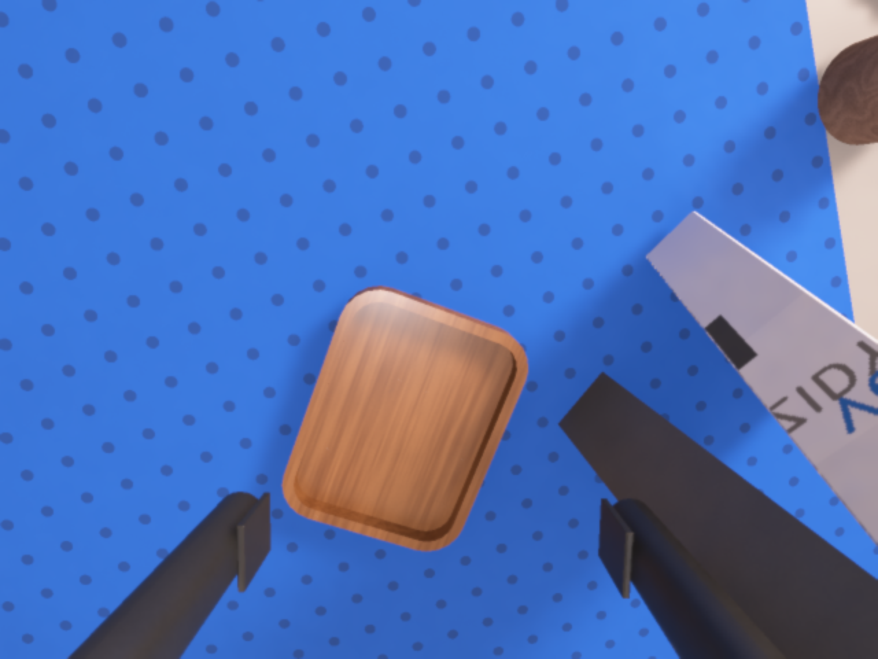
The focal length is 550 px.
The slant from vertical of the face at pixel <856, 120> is 0 deg.
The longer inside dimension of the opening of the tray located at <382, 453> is 92 mm.
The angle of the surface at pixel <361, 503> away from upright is 90 deg.
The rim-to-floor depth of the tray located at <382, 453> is 8 mm.
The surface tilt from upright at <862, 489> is 0 deg.
